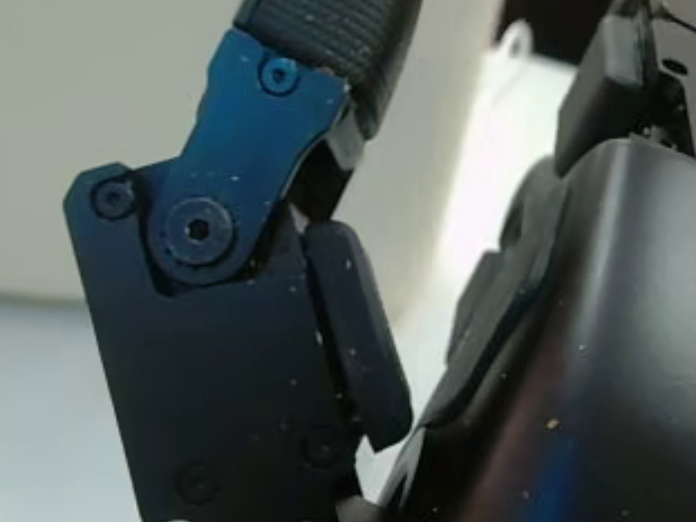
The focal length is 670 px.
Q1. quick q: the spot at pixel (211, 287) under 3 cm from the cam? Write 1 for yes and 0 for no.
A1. 0

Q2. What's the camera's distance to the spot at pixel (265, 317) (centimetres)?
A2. 7.1 cm

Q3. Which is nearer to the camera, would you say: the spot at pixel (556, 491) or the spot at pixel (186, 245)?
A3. the spot at pixel (556, 491)

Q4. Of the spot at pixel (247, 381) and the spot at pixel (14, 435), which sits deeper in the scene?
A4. the spot at pixel (14, 435)

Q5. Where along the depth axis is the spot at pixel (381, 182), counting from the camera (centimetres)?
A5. 23.2 cm

